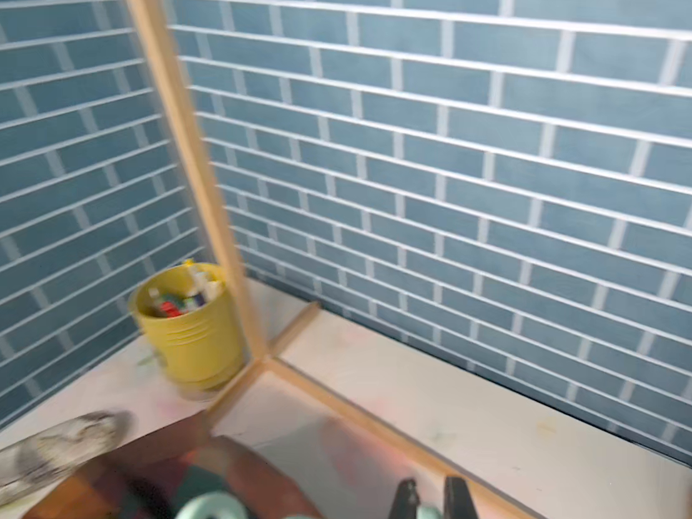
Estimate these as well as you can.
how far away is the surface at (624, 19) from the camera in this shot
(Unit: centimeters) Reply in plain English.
The depth of the surface at (624, 19) is 34.1 cm.

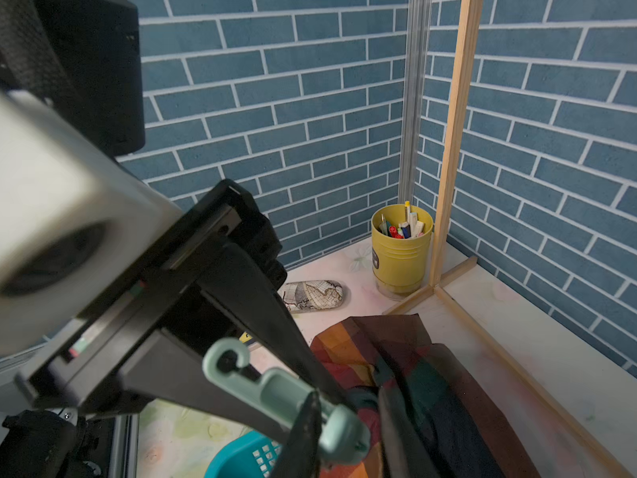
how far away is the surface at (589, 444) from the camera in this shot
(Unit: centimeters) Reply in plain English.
The depth of the surface at (589, 444) is 31.8 cm.

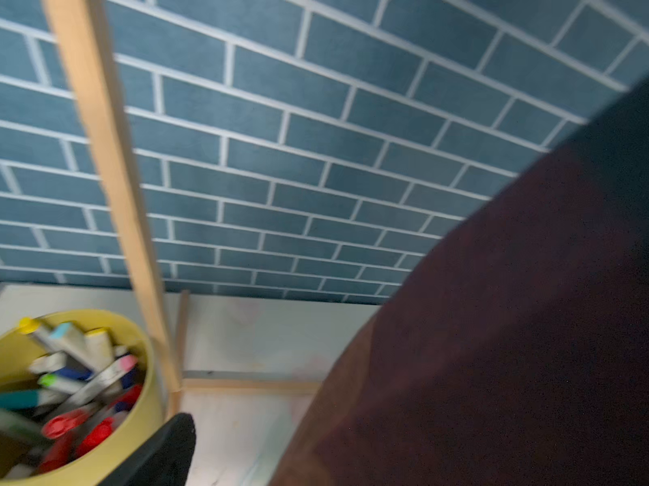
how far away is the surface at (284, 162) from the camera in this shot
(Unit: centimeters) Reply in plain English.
The depth of the surface at (284, 162) is 32.8 cm.

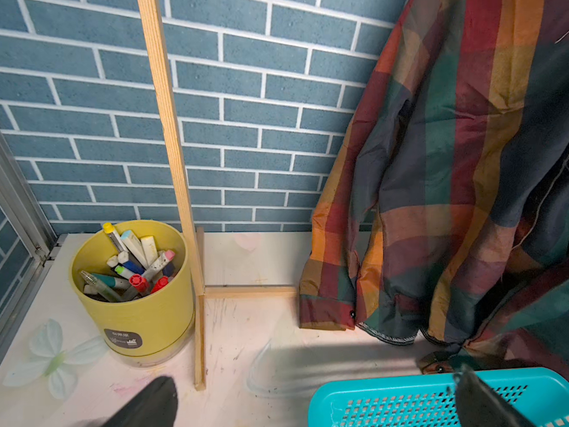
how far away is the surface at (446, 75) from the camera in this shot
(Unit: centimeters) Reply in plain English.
The depth of the surface at (446, 75) is 29.4 cm.

